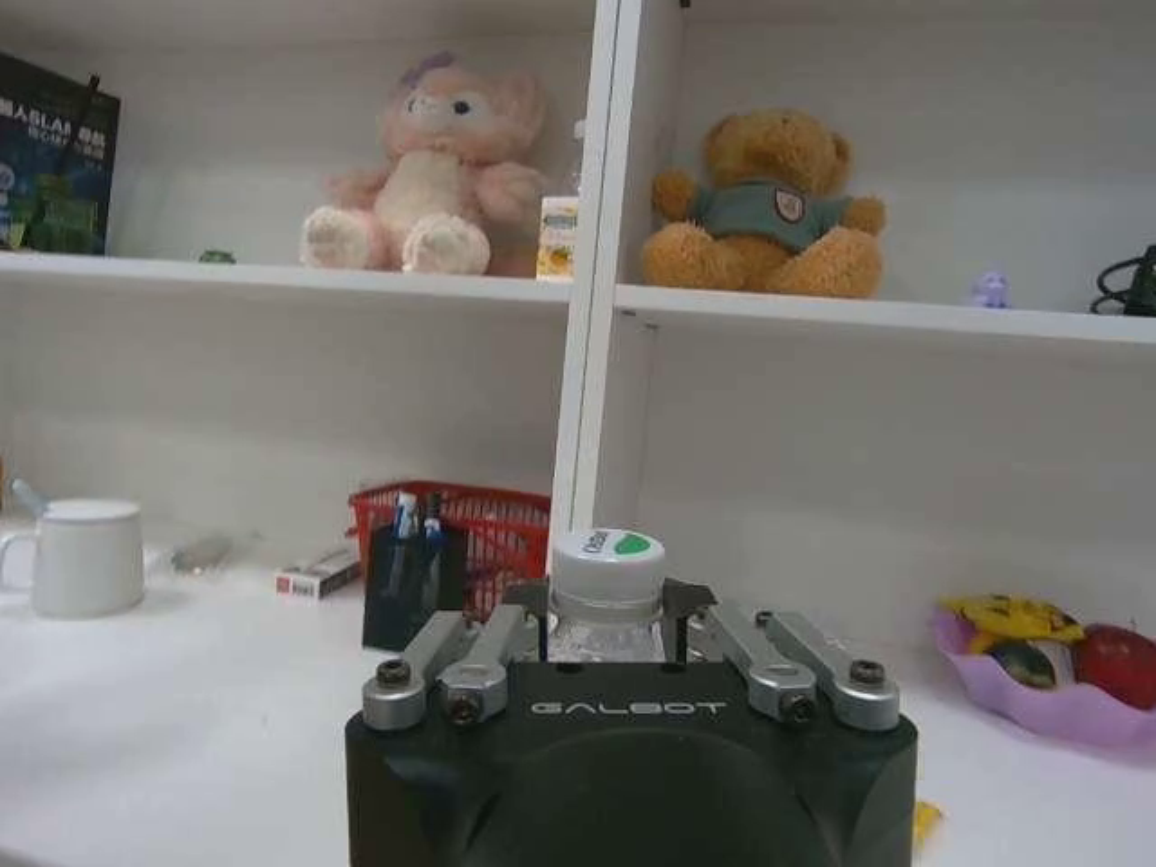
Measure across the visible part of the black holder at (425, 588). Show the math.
Real size ≈ 8.8 cm
Endpoints: (366, 586), (464, 590)
Size in pixels = sqrt((464 - 366)^2 + (590 - 586)^2) = 98 px
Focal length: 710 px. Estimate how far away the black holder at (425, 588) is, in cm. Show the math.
Distance from the camera = focal length * real size / size in pixels = 710 * 8.8 / 98 = 63.8 cm
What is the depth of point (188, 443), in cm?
101.2
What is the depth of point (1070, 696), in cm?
55.1
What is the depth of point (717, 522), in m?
0.822
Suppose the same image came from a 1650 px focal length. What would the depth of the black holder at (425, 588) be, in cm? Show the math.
Distance from the camera = focal length * real size / size in pixels = 1650 * 8.8 / 98 = 148.2 cm
